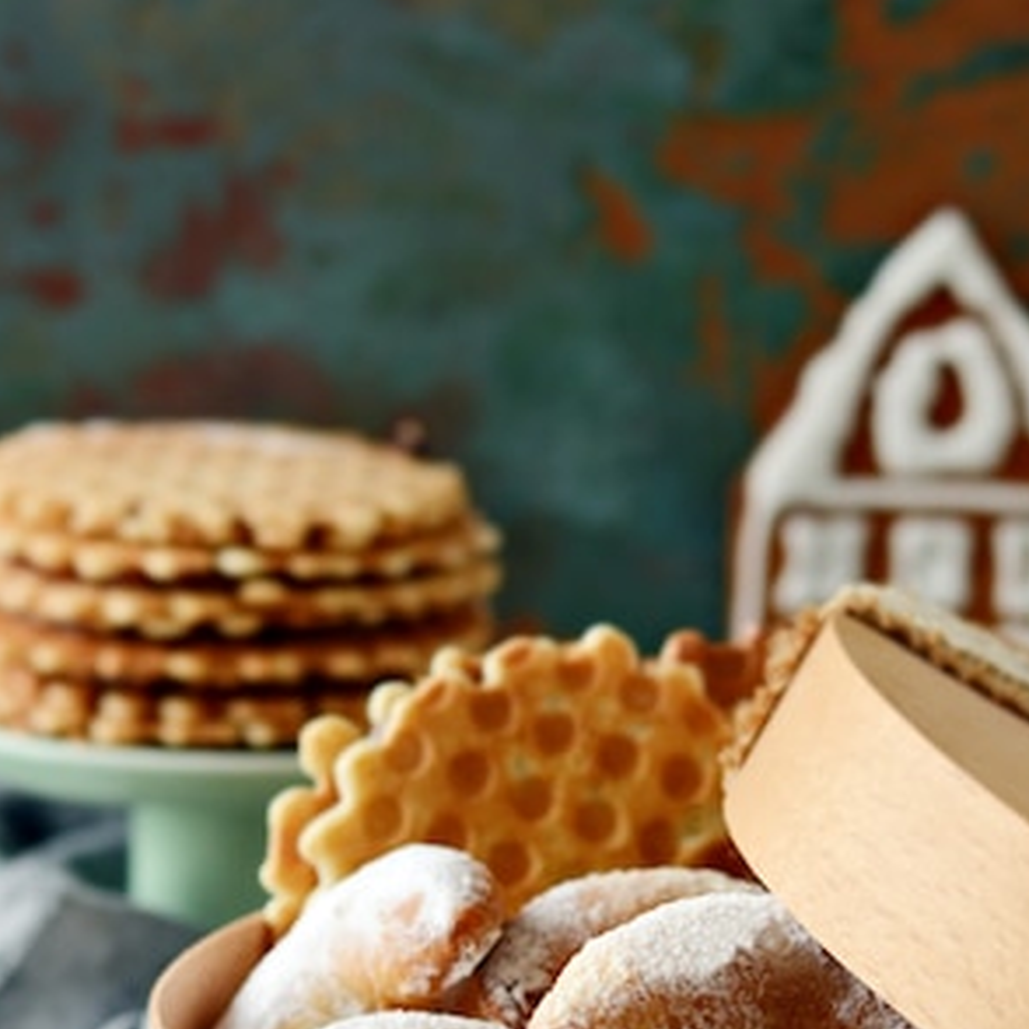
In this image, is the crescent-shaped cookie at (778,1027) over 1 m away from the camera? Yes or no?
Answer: no
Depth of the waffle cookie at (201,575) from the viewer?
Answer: roughly 0.760 m
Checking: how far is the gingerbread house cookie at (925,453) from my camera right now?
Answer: roughly 0.876 m
